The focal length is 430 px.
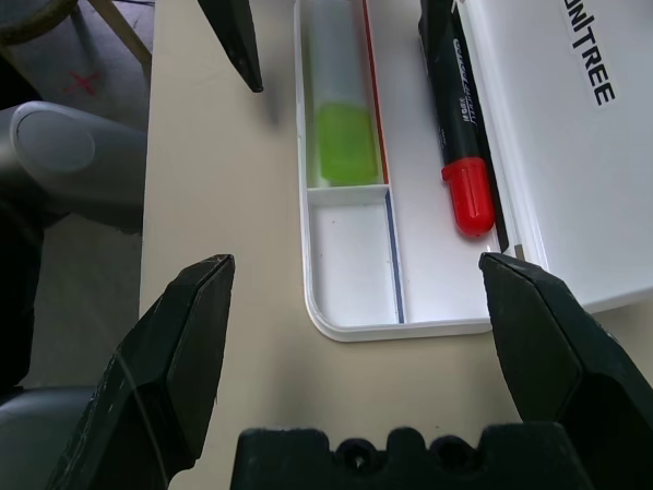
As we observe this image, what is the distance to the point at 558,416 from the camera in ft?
0.271

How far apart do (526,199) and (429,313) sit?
63 millimetres

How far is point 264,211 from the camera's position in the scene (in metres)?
0.195

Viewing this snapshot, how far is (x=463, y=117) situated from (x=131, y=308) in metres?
0.882

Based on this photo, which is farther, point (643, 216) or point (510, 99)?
point (510, 99)

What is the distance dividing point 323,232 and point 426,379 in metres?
0.074

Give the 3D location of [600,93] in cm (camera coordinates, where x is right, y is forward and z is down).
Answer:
(9.8, 15.4, -5.5)

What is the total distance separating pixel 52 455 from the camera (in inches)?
10.76

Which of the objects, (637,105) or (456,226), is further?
(456,226)

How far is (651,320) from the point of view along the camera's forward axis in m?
0.178

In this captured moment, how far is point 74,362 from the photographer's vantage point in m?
0.873

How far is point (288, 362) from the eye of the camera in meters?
0.173

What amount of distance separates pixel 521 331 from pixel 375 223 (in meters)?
0.100

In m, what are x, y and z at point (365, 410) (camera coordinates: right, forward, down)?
(0.015, 0.167, 0.064)

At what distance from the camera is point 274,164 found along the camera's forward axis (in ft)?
0.668

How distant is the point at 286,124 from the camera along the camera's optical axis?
211 mm

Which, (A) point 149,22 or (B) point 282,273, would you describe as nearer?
(B) point 282,273

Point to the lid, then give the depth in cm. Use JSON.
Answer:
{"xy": [593, 147], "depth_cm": 15.4}
